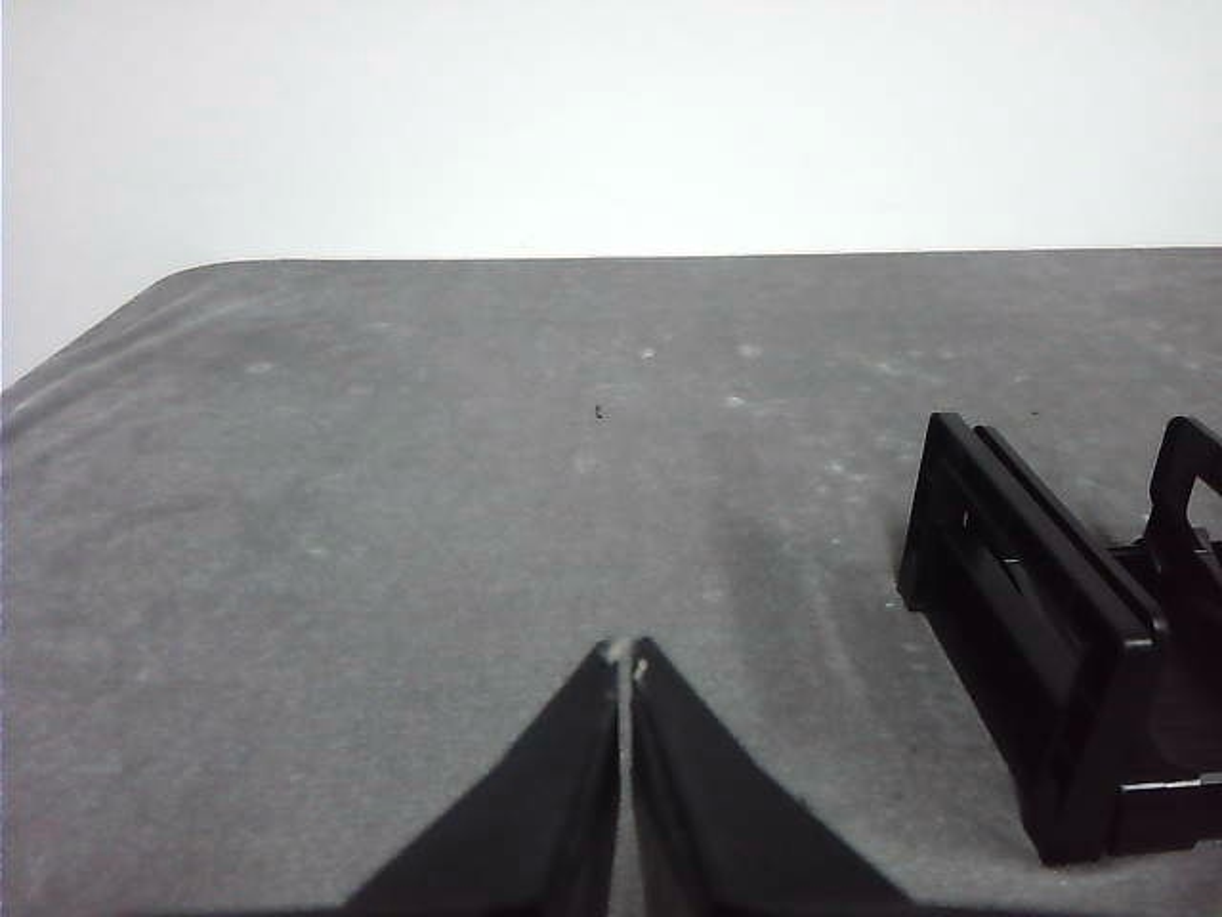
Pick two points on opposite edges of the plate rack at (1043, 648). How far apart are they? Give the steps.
Physical span ≈ 10.0 cm
Edge pixels: (1059, 499), (1059, 866)
Span in the image = 866 - 499 = 367 px
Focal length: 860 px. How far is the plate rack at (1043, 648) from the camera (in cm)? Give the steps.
Depth = focal length · physical span / span in the image = 860 · 10.0 / 367 = 23.4 cm
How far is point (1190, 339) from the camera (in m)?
0.552
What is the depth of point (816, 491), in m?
0.403
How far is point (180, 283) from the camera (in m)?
0.680
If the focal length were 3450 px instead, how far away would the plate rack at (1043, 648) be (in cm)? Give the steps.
Depth = focal length · physical span / span in the image = 3450 · 10.0 / 367 = 94.0 cm
